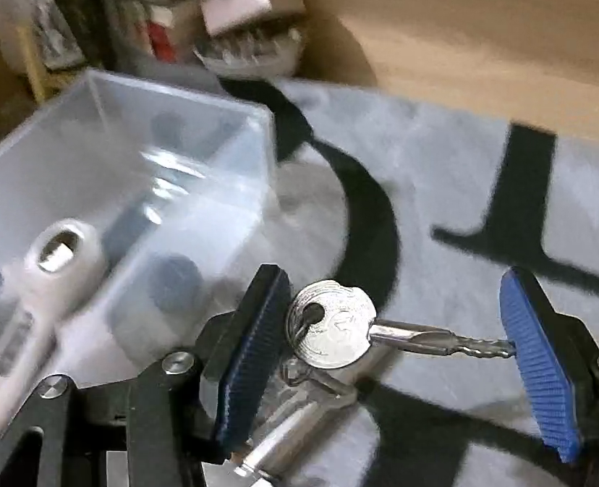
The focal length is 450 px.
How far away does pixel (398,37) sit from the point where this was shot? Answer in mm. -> 381 mm
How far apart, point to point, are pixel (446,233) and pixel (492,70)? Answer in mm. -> 191 mm
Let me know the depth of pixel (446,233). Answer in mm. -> 274 mm
